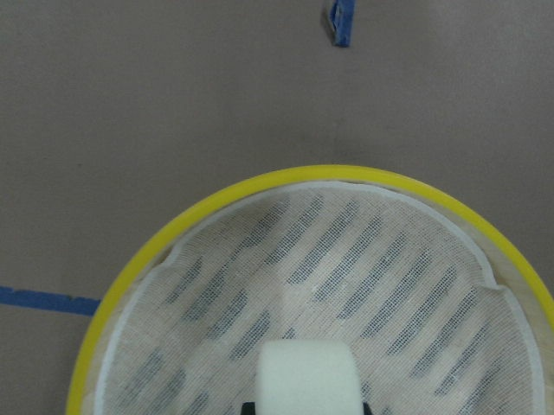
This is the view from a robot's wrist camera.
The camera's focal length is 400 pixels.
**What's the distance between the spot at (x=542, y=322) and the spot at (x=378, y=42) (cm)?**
They're about 17.5 centimeters apart.

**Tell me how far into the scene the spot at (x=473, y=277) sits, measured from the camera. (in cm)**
That's 20.3 centimeters.

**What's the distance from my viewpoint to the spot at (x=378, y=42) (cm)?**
24.2 centimeters, roughly.

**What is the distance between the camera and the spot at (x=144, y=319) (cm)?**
About 19.7 centimeters from the camera.

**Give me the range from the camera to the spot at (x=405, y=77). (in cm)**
24.1 centimeters from the camera.

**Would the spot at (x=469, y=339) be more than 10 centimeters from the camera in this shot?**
yes

